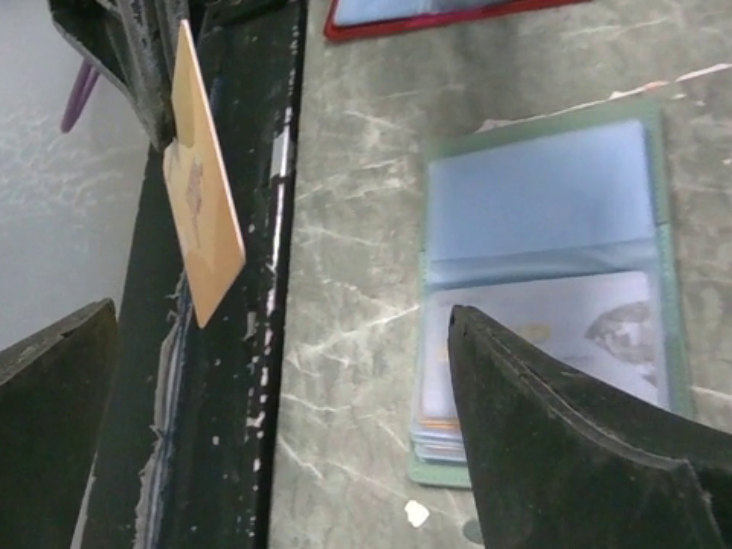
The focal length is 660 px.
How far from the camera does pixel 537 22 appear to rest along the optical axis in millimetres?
331

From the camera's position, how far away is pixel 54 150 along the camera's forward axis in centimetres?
51.4

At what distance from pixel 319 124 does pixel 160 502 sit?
22.3 centimetres

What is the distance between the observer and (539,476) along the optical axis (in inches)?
3.70

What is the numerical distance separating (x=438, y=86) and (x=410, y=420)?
171 millimetres

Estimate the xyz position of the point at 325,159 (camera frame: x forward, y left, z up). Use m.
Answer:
(0.369, 0.023, 0.065)

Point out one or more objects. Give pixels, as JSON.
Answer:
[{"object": "thin tan rectangular credit card", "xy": [202, 205]}]

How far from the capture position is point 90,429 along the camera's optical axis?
0.128 m

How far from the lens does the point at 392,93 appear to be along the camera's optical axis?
360 mm

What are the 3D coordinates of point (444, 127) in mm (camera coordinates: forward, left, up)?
(337, -39, 75)

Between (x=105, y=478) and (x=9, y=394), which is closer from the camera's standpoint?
(x=9, y=394)

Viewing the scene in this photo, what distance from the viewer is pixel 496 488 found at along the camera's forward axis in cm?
11.4

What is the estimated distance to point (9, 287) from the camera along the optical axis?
477 millimetres

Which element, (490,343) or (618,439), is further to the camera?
(490,343)

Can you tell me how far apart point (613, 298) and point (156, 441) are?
239mm

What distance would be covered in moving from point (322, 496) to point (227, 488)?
55 mm

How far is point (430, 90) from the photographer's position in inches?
13.70

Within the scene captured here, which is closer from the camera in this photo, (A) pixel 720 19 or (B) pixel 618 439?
(B) pixel 618 439
